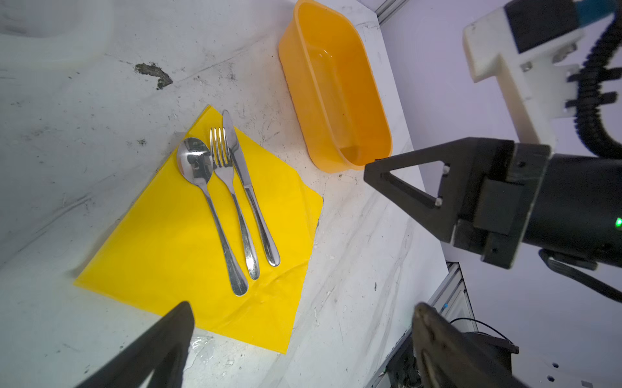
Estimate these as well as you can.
- Gust hitting the dark stain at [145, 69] on its outward-facing side: would it move right or left in the photo? Answer in JSON.
- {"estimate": "right"}
- Gust hitting the dark stain on its centre-facing side: would it move left or right in the photo? Answer in JSON.
- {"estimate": "left"}
